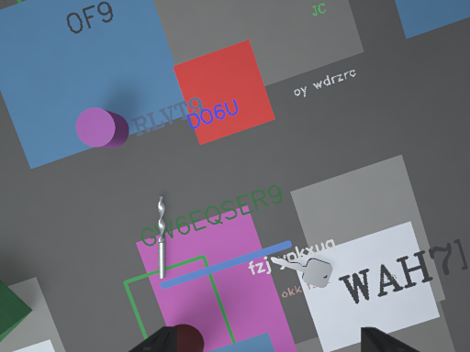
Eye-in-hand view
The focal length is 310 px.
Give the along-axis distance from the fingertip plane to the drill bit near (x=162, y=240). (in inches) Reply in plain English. Projected onto the approach axis, the distance from the fingertips to the drill bit near (x=162, y=240) comes to 6.4 inches.
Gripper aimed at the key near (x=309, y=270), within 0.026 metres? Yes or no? no
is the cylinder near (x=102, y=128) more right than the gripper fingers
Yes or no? no
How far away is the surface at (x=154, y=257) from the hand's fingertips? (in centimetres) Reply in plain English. From the fingertips, the distance to the surface at (x=154, y=257) comes to 19.0 centimetres.
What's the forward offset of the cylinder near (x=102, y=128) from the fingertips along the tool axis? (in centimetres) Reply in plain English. Along the tool axis, the cylinder near (x=102, y=128) sits beyond the tool tip by 12.4 centimetres.
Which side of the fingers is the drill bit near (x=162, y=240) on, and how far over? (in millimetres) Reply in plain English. Compared with the fingertips, the drill bit near (x=162, y=240) sits off to the side by 82 millimetres left.
